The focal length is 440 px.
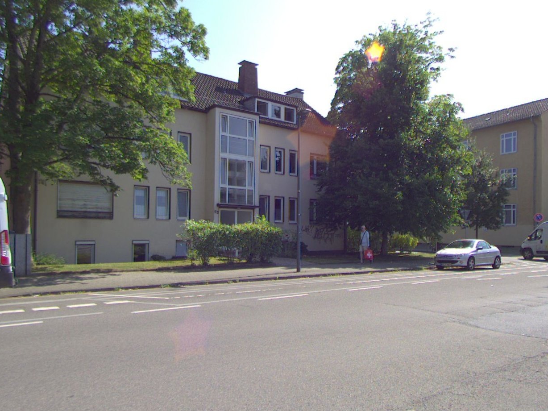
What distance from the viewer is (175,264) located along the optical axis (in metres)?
15.8

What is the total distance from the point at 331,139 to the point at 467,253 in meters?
11.3

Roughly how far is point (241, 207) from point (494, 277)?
13.3 meters

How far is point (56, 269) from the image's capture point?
522 inches

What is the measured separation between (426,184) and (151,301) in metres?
19.1

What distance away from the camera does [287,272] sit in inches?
595

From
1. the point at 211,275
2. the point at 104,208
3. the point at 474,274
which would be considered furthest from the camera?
the point at 104,208

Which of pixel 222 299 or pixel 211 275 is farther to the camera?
pixel 211 275

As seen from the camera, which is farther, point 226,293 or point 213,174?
point 213,174

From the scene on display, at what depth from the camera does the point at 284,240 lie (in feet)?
74.2

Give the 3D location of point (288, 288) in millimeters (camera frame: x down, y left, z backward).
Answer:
(2059, -363, -11345)

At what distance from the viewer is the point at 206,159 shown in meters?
23.2

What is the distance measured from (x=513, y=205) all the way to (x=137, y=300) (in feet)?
147

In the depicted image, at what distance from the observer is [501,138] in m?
46.3

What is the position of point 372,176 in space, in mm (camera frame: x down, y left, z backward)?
(-1455, -5196, -23299)

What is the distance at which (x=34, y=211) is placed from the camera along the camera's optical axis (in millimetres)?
18296

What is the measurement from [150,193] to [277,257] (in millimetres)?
6915

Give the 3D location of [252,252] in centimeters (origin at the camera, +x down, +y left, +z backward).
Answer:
(190, 89, -1821)

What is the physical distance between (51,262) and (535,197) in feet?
142

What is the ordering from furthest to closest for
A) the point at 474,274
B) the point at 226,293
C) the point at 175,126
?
the point at 175,126 → the point at 474,274 → the point at 226,293

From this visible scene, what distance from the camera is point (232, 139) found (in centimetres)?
2583

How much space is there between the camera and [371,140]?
24581 millimetres

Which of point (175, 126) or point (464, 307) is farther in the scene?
point (175, 126)
